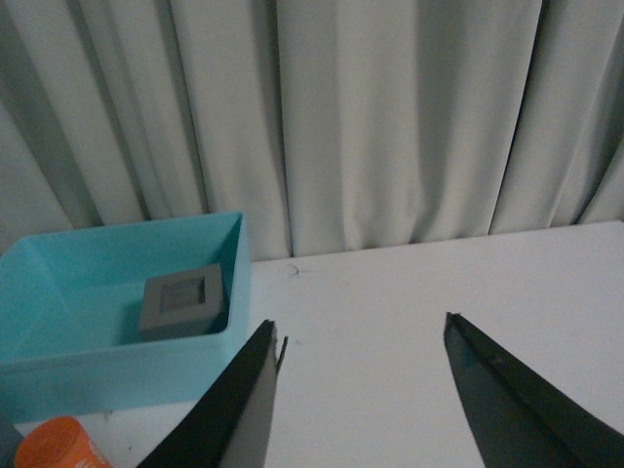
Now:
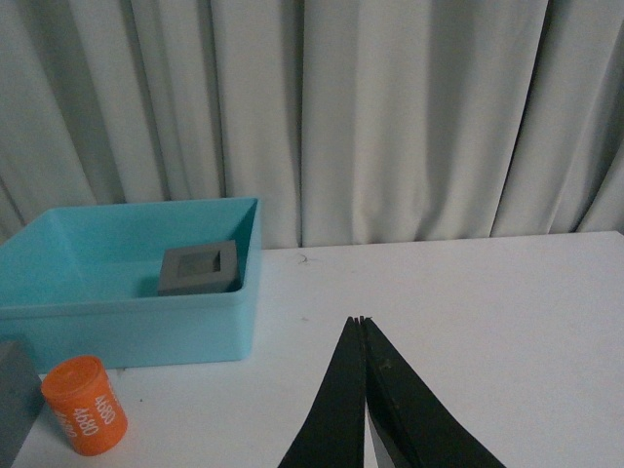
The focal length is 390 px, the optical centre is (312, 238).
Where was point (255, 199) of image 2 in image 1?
[239, 213]
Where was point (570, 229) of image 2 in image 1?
[572, 221]
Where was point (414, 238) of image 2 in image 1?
[410, 240]
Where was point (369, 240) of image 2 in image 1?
[362, 245]
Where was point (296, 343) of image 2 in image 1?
[291, 371]
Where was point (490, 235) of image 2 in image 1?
[489, 232]
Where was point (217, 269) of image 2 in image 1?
[202, 300]
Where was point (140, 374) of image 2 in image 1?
[129, 417]
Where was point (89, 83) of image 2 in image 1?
[48, 102]
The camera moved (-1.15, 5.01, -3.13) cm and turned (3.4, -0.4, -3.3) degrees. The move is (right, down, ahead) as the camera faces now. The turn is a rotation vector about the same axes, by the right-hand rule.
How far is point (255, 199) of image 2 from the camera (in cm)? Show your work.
Same point in image 1: (239, 213)
Lens distortion: small
Without the rotation = (239, 213) rotated by (-3.4, 0.4, 3.3) degrees = (243, 232)
Shift in y = 232 - 199 = 33 px
Pixels from centre = 232 - 238 = -6 px
Depth = (focal length * move down - pixels from centre * move ahead) / shift = (390 * 5.01 - (-6) * (-3.13)) / 33 = (1953.9 - 18.78) / 33 = 1935.12 / 33 = 58.6 cm
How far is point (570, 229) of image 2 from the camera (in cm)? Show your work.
Same point in image 1: (572, 221)
Lens distortion: small
Without the rotation = (572, 221) rotated by (-3.4, 0.4, 3.3) degrees = (576, 259)
Shift in y = 259 - 229 = 30 px
Pixels from centre = 259 - 238 = 21 px
Depth = (focal length * move down - pixels from centre * move ahead) / shift = (390 * 5.01 - 21 * (-3.13)) / 30 = (1953.9 - (-65.73)) / 30 = 2019.63 / 30 = 67.3 cm
